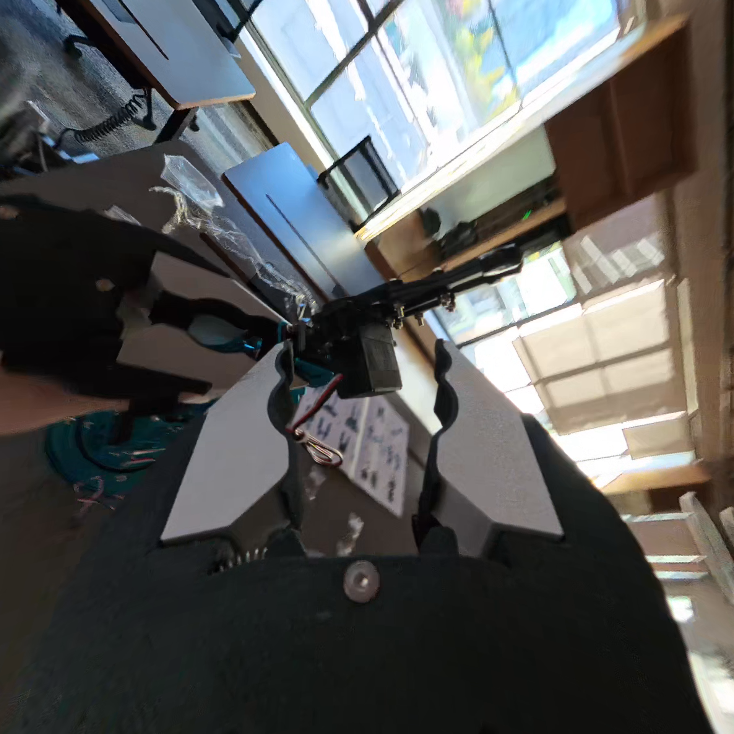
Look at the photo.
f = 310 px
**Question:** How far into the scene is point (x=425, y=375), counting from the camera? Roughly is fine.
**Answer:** About 4.2 m

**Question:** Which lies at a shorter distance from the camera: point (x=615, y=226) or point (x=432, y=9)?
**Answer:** Point (x=432, y=9)

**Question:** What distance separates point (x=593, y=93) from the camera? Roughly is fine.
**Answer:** About 2.3 m

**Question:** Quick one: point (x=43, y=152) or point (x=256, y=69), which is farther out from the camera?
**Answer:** Point (x=256, y=69)

